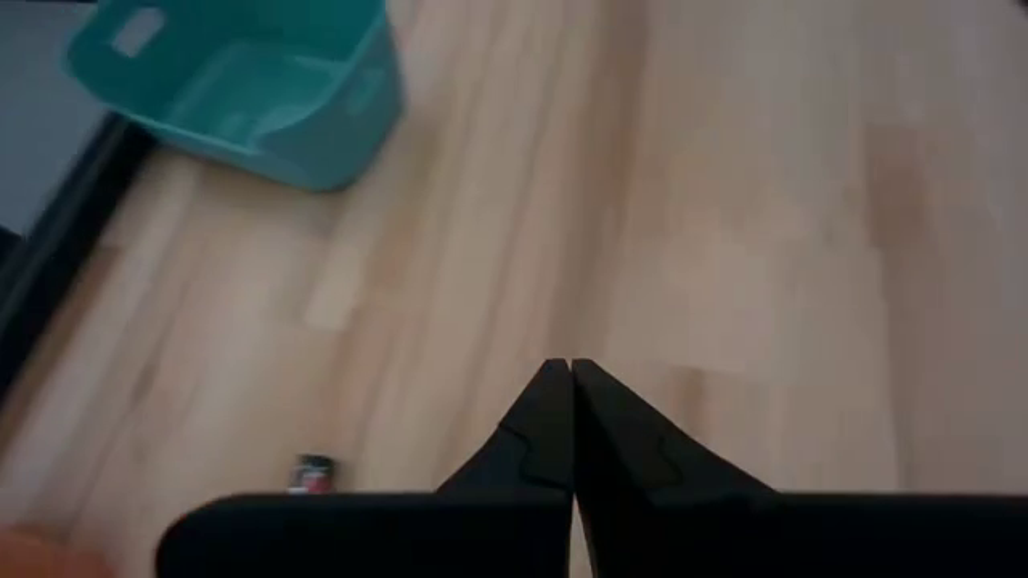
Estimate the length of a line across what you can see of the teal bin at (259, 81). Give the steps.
True size ≈ 15.4 cm
Opposite edges: (93, 94), (402, 94)
Size in the image = 402 - 93 = 309 px
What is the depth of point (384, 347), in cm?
23.2
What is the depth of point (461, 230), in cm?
25.1
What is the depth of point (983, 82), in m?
0.254
